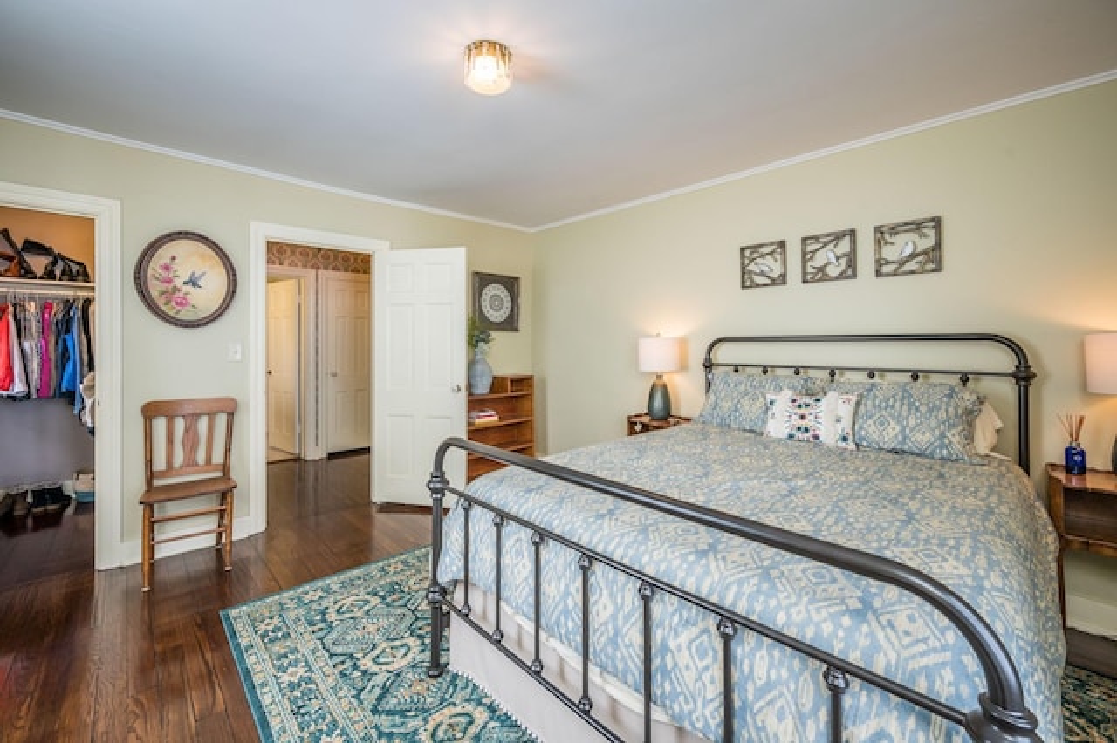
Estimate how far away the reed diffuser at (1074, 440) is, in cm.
233.4
